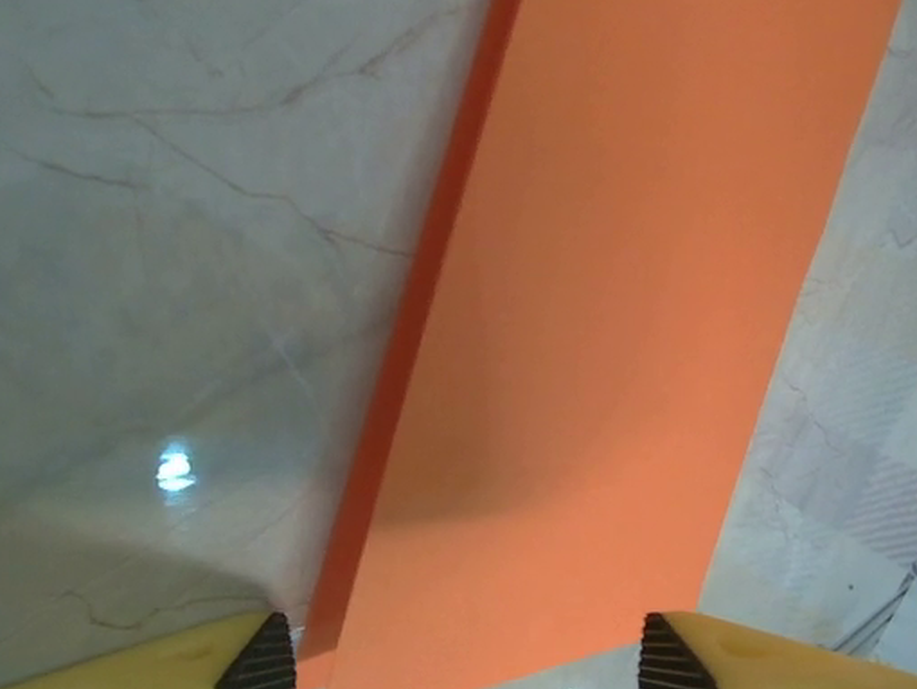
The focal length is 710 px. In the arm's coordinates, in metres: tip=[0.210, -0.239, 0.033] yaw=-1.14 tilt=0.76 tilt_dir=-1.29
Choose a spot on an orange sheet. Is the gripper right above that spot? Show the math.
Orange sheet: at (682, 89)
Going straight down, the gripper lands at: (391, 581)
Gap right in the picture ≈ 0.055 m
Gap up in the picture ≈ 0.060 m
Picture right, in the arm's axes = (cos(yaw), sin(yaw)) = (cos(-1.14), sin(-1.14)) = (0.418, -0.909)
Picture up, in the arm's axes = (-sin(yaw), cos(yaw)) = (0.909, 0.418)
Move = gap right * picture right + gap up * picture up = 0.055 * (0.418, -0.909) + 0.060 * (0.909, 0.418) = (0.078, -0.025) m
Goal = tip + move = (0.210, -0.239) + (0.078, -0.025) = (0.288, -0.264) m
Length of the move = sqrt(0.078^2 + (-0.025)^2) = 0.082 m
Lined up (within 0.02 m)? 0.082 >= 0.02, so no
